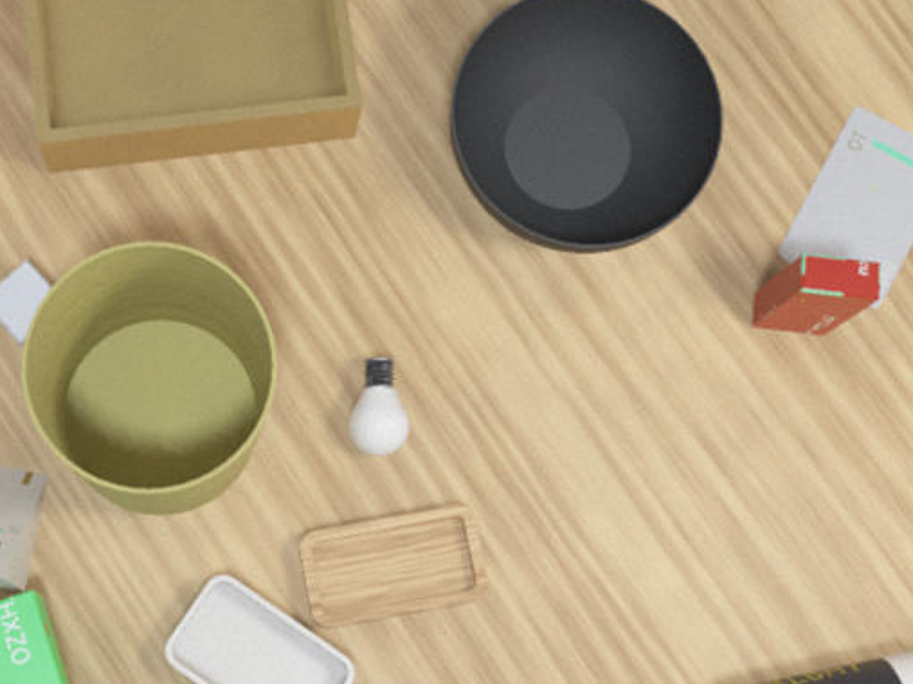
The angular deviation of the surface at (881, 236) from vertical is 90 degrees.
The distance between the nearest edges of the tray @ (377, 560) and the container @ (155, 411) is 4.1 cm.
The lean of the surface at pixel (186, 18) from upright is 90 degrees.
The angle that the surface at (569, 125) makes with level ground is 0 degrees.
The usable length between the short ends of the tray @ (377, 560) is 7.1 cm.
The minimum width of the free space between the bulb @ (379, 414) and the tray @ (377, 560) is 2.8 cm.
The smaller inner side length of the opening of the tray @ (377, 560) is 3.4 cm.
